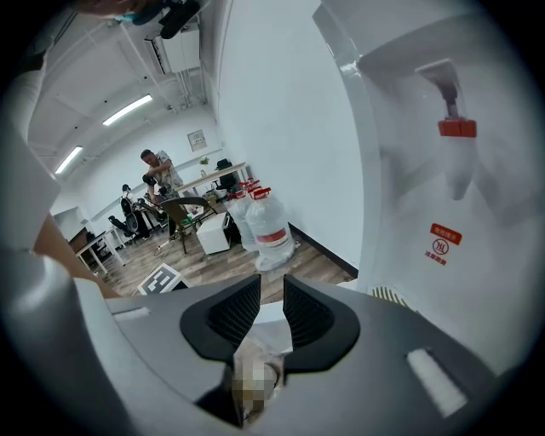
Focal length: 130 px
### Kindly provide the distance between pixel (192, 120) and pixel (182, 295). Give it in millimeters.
4501

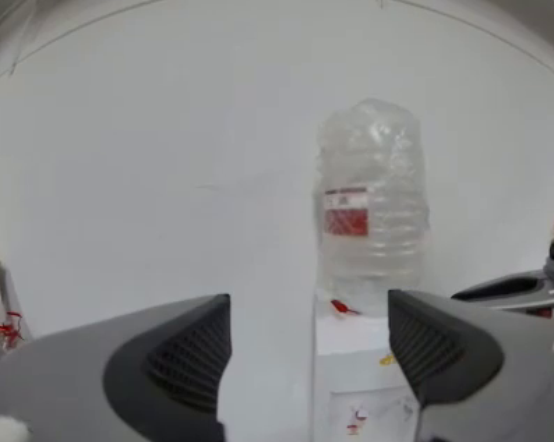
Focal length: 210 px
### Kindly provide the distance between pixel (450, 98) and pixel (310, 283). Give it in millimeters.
897

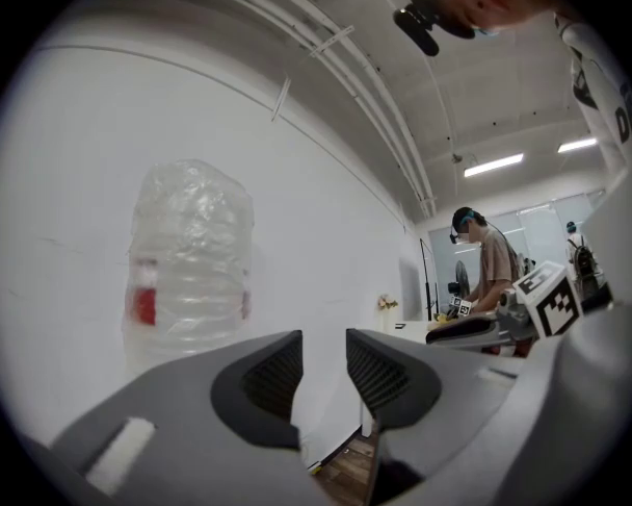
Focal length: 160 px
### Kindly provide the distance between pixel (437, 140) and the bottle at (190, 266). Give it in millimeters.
3860

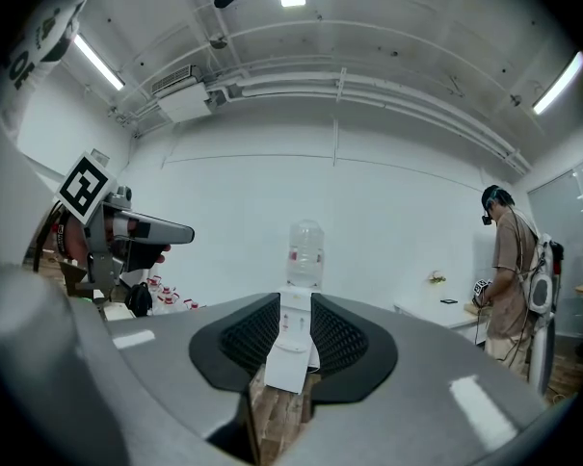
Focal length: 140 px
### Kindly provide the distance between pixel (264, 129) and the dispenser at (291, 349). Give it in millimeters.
2246

